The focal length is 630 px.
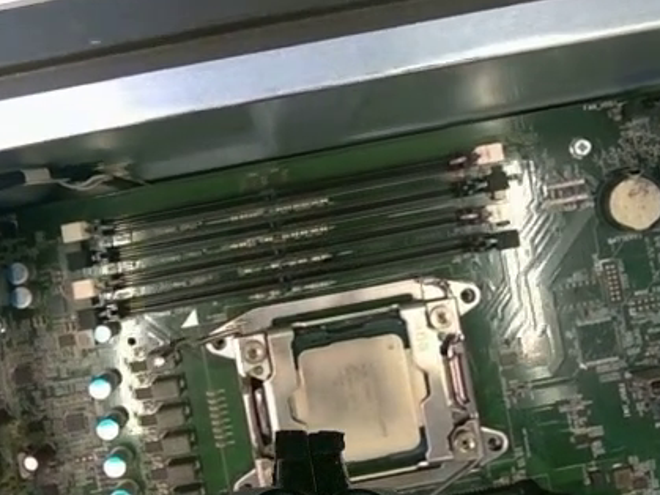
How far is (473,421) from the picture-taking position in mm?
237

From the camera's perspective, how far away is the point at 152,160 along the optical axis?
0.198 m

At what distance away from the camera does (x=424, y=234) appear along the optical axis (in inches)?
9.30

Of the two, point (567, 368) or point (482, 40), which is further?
point (567, 368)

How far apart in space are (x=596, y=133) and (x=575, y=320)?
0.232ft

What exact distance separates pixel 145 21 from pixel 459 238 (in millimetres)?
174

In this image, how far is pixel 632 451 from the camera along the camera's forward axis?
248 mm

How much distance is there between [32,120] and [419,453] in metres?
0.193

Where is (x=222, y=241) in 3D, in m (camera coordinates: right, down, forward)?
(-0.040, -0.002, 0.230)

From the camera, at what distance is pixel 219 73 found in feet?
0.272

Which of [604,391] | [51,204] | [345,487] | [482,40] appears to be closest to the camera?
[482,40]

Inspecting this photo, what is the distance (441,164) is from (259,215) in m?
0.070

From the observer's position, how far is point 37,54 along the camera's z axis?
80 millimetres

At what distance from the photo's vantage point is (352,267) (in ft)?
0.769

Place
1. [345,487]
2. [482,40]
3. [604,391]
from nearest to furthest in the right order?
[482,40]
[345,487]
[604,391]

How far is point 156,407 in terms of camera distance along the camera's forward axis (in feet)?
0.752

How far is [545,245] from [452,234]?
1.42 inches

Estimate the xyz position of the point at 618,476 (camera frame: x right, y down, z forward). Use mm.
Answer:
(107, 85, 247)

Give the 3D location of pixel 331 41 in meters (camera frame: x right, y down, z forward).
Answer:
(0.000, -0.028, 0.084)

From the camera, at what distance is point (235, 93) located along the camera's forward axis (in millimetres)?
83

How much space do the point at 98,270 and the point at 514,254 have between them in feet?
0.504

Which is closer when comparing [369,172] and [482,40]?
[482,40]
